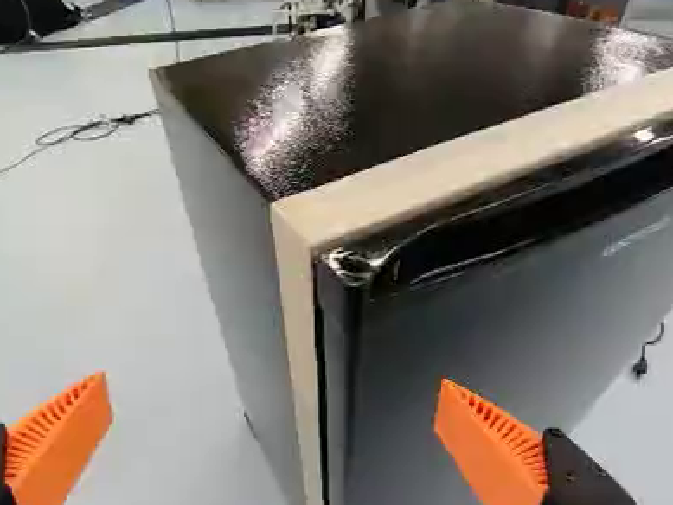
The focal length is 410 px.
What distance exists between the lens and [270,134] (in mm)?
324

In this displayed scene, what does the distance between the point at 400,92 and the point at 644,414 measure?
1045mm

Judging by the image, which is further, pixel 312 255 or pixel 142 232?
pixel 142 232

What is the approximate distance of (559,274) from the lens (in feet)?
0.970

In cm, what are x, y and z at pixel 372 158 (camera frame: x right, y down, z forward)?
(2.2, -6.1, 28.7)

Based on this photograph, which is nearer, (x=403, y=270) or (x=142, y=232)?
(x=403, y=270)

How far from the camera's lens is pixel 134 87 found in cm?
286.4

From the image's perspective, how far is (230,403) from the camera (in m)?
0.975

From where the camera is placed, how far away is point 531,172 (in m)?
0.270

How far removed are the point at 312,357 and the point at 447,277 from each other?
108mm

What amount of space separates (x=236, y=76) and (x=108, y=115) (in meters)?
2.530

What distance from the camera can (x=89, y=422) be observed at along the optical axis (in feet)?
0.463

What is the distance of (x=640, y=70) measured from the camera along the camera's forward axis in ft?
1.328

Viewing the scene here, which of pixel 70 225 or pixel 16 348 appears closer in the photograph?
pixel 16 348

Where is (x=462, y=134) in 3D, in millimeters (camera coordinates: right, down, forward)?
(85, -81, 312)

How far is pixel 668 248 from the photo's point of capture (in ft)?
1.255

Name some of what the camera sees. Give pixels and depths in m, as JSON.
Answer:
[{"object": "door", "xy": [397, 434], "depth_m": 0.326}, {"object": "cream strip", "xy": [488, 153], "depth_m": 0.287}]

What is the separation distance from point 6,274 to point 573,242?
170.9cm
